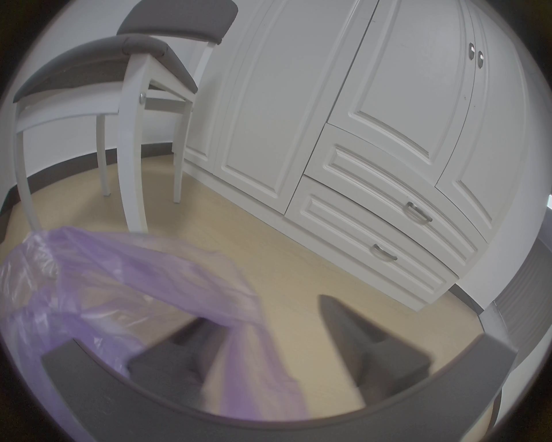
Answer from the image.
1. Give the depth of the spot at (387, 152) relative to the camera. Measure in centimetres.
35.3 centimetres
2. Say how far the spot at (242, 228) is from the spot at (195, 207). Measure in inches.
8.6 inches
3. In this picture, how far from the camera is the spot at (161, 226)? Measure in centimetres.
41.8 centimetres
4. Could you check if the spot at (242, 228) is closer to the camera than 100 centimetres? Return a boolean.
true
